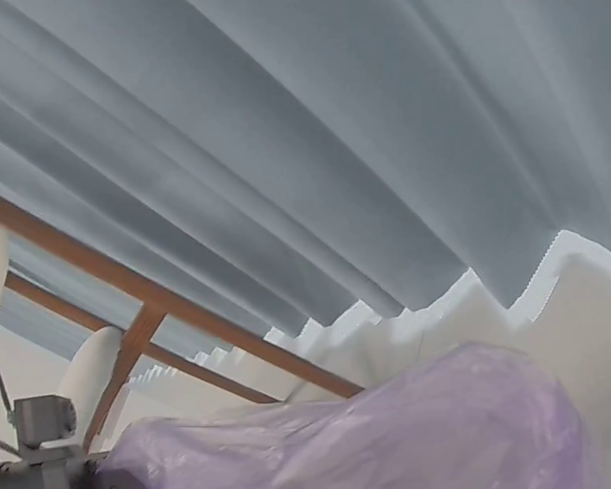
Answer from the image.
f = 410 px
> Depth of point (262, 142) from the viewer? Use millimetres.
530 millimeters
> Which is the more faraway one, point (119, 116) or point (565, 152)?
point (119, 116)
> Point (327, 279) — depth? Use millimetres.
796 millimeters
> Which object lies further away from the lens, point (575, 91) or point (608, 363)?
point (608, 363)
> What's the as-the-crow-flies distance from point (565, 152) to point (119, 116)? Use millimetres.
524 millimeters
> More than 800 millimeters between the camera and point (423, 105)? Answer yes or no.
no
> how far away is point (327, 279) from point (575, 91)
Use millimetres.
570 millimeters
